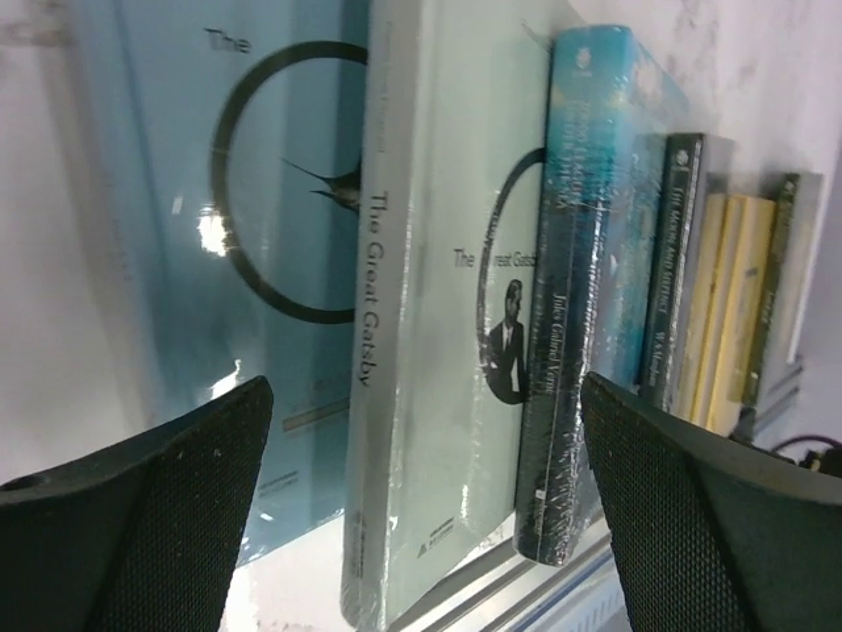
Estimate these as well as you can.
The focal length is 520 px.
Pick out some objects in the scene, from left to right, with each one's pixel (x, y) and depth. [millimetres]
1. blue book: [230, 132]; 144 mm
2. teal book: [455, 115]; 147 mm
3. blue book: [612, 108]; 184 mm
4. black book: [696, 165]; 254 mm
5. yellow book: [712, 221]; 313 mm
6. yellow book: [733, 219]; 358 mm
7. yellow book: [750, 266]; 406 mm
8. black book: [771, 354]; 490 mm

